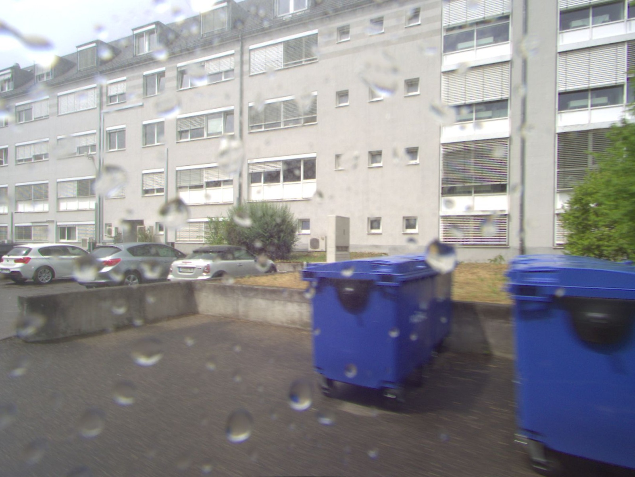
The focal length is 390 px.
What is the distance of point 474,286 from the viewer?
7834 millimetres

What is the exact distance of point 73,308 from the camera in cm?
587

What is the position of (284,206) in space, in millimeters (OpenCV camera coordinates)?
(-1430, -1307, 16755)

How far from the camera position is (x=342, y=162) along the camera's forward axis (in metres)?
19.7

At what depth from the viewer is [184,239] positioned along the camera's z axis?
23.5 metres

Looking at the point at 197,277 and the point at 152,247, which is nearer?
the point at 197,277

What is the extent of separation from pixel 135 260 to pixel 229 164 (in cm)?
1197

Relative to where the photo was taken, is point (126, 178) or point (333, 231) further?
point (126, 178)

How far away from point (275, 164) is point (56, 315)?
16.4 m

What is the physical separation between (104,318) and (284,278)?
12.1ft

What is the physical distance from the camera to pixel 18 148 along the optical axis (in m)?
30.4

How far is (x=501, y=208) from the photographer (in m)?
16.8

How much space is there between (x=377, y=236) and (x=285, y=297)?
40.8 feet

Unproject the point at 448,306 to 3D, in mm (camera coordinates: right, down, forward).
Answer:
(1784, 895, 5381)

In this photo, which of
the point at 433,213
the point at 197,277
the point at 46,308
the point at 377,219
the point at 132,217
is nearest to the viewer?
the point at 46,308

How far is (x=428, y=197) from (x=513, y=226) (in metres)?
3.65

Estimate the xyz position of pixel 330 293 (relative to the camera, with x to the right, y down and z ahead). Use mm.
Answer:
(123, 493, 3637)

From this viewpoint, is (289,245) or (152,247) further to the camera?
(289,245)

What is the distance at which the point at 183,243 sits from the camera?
2350 centimetres

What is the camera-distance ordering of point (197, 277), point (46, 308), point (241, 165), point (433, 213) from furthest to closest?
point (241, 165) > point (433, 213) > point (197, 277) > point (46, 308)

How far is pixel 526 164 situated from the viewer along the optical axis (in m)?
16.4

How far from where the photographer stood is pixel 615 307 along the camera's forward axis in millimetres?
2223

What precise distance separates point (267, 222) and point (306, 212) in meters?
4.94
